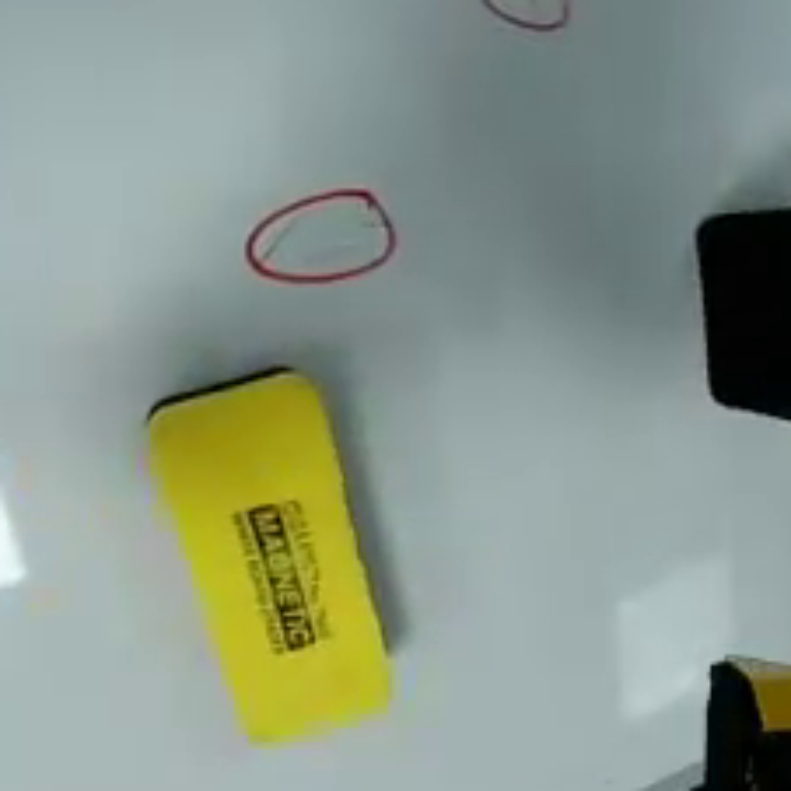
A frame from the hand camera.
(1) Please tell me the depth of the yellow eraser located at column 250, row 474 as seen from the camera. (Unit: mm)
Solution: It's roughly 196 mm from the lens.
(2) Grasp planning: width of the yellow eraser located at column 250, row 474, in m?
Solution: Approximately 0.047 m.
